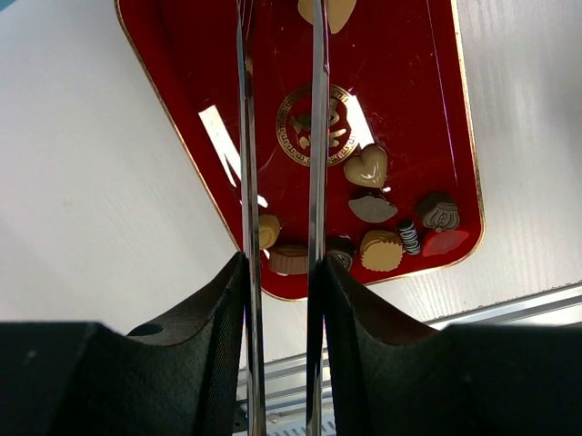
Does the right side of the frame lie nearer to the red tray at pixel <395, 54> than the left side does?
yes

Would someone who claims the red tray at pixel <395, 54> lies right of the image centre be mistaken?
no

